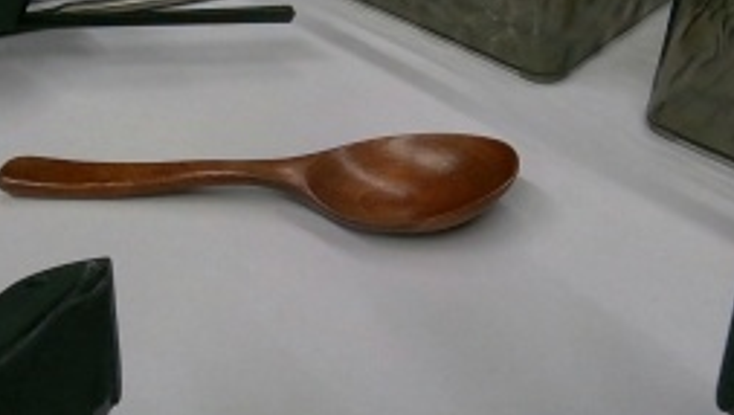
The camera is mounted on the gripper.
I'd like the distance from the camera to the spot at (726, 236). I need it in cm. 18.1 cm.
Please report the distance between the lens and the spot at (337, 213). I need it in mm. 191 mm.
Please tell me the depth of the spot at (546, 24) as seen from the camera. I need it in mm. 228 mm.
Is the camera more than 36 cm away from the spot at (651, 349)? No.
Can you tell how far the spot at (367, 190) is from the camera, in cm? 19.4 cm.
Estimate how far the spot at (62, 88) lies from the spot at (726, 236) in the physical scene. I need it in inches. 10.4 in.
